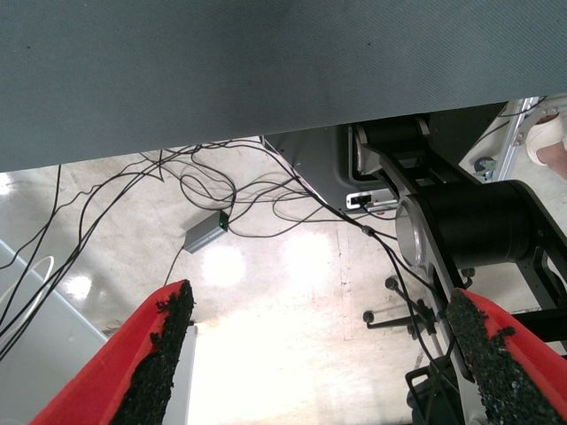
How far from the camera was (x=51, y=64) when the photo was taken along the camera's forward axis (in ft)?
0.518

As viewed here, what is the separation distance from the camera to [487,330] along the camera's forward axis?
0.078 metres

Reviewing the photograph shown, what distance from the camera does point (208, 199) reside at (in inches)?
50.66

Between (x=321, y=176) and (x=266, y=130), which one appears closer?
(x=266, y=130)

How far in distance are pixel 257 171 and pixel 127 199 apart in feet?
1.616

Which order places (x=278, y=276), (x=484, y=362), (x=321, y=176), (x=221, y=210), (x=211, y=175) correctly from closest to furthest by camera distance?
1. (x=484, y=362)
2. (x=321, y=176)
3. (x=211, y=175)
4. (x=221, y=210)
5. (x=278, y=276)

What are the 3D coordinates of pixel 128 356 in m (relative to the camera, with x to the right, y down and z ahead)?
(-0.031, 0.027, 0.066)

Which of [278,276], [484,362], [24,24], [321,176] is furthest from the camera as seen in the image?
[278,276]

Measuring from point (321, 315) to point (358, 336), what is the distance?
36.8 cm

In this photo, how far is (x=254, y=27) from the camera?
154 mm

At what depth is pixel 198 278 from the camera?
1.599 metres

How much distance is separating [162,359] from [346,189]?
34.86 inches

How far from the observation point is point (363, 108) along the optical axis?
185mm

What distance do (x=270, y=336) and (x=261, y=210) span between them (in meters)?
0.995

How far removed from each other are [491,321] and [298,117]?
139mm

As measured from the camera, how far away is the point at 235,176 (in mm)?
1229

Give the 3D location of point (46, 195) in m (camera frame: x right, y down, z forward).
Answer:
(-0.837, -0.072, 1.174)

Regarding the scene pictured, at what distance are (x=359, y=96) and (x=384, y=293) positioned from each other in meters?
1.755

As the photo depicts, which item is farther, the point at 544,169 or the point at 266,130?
the point at 544,169

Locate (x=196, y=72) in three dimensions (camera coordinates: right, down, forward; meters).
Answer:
(-0.045, -0.070, 0.165)

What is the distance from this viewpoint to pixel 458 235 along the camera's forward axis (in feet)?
1.516

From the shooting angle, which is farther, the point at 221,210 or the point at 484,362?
the point at 221,210

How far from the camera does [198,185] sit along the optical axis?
4.059 feet
